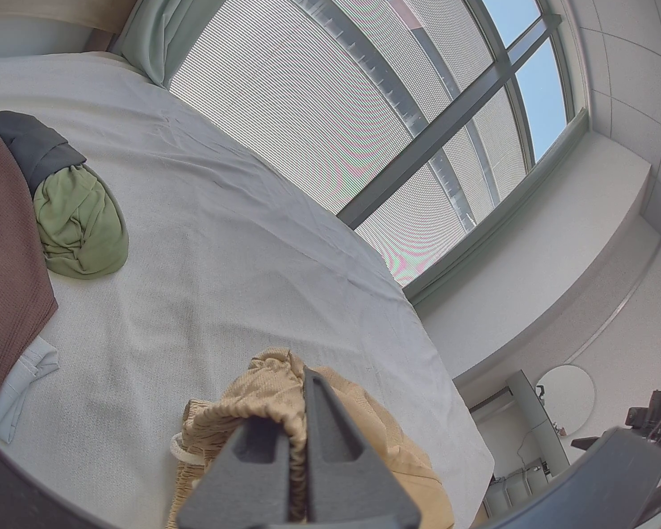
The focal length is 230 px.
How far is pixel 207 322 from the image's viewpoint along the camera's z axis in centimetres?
24.5

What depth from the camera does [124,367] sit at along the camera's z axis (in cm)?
14.1

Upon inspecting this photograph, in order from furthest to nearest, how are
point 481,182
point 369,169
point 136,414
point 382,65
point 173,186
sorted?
point 481,182 → point 369,169 → point 382,65 → point 173,186 → point 136,414

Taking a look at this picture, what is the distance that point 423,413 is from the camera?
515mm

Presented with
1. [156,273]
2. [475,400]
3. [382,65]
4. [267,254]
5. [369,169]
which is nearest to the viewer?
[156,273]

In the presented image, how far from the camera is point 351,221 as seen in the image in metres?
1.492

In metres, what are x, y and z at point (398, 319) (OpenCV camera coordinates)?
(0.275, 0.218, 0.914)

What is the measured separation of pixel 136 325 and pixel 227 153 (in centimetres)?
70.1

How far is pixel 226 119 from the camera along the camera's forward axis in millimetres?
913

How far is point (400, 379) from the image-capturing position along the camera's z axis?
55.0cm

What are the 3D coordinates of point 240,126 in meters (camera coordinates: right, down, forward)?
(-0.421, -0.682, 0.962)

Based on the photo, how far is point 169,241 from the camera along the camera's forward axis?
27.0 centimetres

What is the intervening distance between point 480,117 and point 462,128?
189mm

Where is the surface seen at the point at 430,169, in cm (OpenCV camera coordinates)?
(67.2, -60.8, 141.2)

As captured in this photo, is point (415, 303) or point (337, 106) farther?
point (415, 303)

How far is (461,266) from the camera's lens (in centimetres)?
192.8

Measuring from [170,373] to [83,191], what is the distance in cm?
21.4

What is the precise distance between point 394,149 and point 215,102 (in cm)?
108.1

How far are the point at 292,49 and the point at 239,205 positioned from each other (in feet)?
2.959

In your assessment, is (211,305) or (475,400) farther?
(475,400)

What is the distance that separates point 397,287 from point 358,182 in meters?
0.706

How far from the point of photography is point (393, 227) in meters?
1.633

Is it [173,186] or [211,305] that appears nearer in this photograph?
[211,305]
